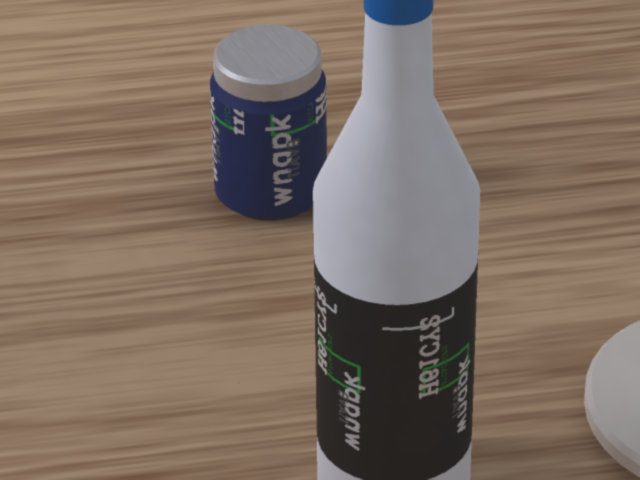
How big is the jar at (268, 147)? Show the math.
True size ≈ 11.1 cm
Edge pixels: (268, 25), (268, 220)
Size in the image = 220 − 25 = 195 px
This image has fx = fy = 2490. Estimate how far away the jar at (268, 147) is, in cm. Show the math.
Depth = focal length × true size / size in the image = 2490 × 11.1 / 195 = 141.7 cm
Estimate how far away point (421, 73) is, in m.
1.080
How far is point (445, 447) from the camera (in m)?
1.187
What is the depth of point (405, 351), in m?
1.141
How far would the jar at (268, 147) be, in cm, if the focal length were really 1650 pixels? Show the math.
Depth = focal length × true size / size in the image = 1650 × 11.1 / 195 = 93.9 cm
